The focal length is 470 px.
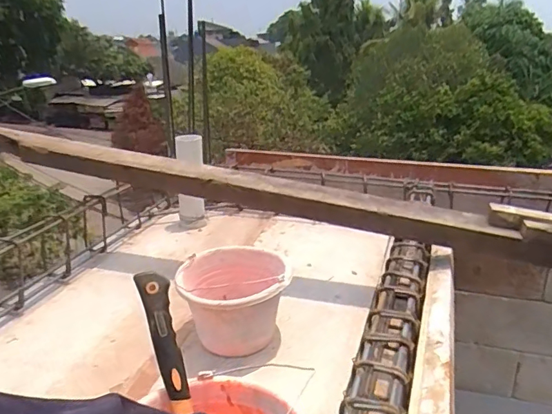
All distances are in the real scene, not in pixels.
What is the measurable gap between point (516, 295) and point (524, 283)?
0.047 metres

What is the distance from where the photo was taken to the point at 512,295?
59.56 inches

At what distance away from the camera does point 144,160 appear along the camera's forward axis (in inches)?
50.03

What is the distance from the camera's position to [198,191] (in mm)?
1215

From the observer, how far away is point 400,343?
72.9cm

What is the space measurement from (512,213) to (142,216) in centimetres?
114.4

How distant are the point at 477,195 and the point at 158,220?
1.054 m

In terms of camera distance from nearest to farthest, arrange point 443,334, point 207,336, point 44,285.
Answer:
point 443,334 < point 207,336 < point 44,285

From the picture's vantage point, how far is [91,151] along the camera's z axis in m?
1.280

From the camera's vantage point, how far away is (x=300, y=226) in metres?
1.600

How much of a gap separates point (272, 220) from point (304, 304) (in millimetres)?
559

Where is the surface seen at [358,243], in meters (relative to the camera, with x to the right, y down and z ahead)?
(0.242, 0.107, 1.376)

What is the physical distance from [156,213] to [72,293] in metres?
0.499

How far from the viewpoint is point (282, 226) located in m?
1.614

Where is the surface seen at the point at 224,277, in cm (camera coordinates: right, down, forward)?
(-11.4, 15.5, 103.1)

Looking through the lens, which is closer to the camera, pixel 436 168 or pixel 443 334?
pixel 443 334

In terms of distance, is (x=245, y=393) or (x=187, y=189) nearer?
(x=245, y=393)

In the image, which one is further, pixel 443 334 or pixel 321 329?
pixel 321 329

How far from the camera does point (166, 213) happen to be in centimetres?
164.3

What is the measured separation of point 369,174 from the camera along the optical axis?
162.5 centimetres

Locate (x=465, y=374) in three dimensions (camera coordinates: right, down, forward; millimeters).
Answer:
(659, 583, 1625)

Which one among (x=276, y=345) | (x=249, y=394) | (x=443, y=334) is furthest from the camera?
(x=276, y=345)

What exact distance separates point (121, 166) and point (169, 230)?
1.166ft
